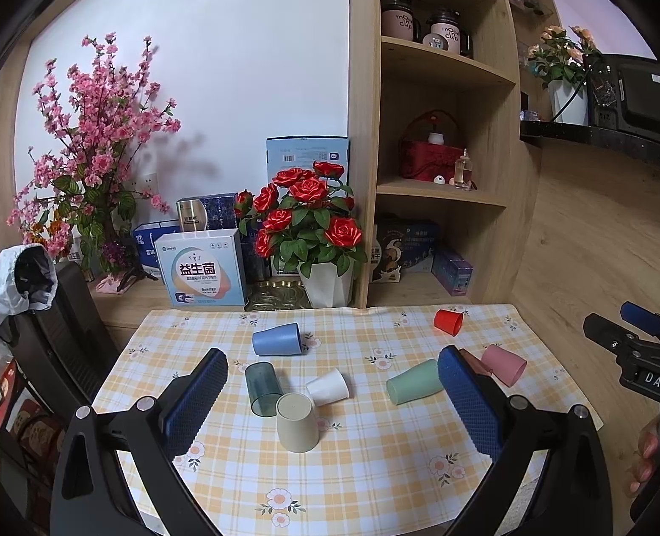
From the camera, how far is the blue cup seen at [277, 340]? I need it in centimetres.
55.1 cm.
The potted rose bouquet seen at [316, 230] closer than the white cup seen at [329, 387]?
No.
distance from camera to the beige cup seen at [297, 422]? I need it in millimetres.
325 mm.
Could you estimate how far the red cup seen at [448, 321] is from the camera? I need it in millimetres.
634 mm.
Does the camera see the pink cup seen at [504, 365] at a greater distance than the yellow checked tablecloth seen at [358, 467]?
Yes.
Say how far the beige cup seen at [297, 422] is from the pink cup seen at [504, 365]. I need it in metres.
0.463 m.
